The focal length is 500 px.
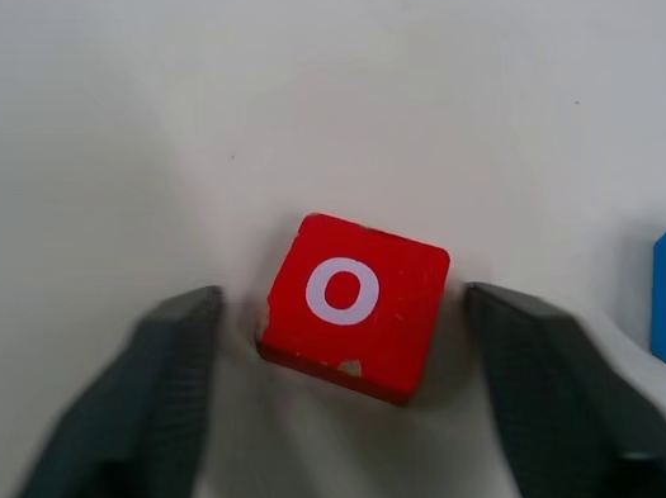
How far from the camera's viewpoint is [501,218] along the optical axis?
0.380ft

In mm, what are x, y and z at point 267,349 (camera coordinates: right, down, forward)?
(-12, 19, 94)

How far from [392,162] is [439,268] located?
0.035 metres

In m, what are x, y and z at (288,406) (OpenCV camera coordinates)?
(-0.009, 0.031, 0.098)

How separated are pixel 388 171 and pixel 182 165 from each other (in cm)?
5.0

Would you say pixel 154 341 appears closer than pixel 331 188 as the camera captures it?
Yes

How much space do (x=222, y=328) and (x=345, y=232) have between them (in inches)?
1.32

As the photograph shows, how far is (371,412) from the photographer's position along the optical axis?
9.8 centimetres

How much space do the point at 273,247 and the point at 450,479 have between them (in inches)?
2.39

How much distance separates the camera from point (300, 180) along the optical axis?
121 mm

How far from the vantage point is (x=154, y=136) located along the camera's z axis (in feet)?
0.406

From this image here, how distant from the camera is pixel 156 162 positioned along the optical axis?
0.121 metres

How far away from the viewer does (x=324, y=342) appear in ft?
0.299

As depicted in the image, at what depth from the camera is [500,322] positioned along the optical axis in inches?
3.46

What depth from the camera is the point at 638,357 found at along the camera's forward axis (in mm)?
103

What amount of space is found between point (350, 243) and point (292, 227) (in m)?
0.021

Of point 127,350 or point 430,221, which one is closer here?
point 127,350

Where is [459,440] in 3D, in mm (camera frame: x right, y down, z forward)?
(24, 37, 96)

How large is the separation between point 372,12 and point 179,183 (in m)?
0.072

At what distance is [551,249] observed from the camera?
0.370 ft

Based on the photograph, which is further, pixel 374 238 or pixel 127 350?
pixel 374 238
